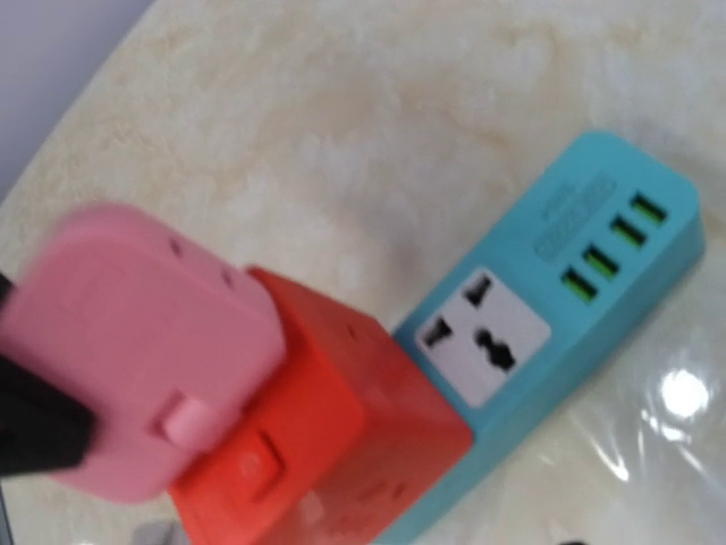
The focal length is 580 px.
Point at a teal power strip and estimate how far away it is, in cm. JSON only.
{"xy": [598, 241], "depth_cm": 16.5}
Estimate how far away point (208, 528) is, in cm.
13.0
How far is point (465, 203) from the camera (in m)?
0.23
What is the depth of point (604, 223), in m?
0.17
